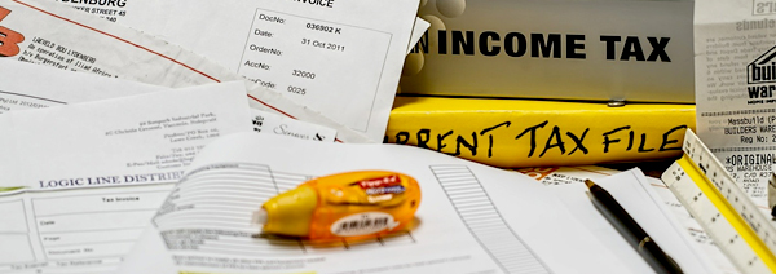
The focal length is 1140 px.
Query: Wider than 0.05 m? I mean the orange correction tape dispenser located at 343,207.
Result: no
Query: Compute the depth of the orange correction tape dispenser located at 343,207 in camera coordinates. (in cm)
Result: Somewhere near 47.7 cm.
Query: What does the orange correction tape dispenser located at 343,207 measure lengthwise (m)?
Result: around 0.070 m
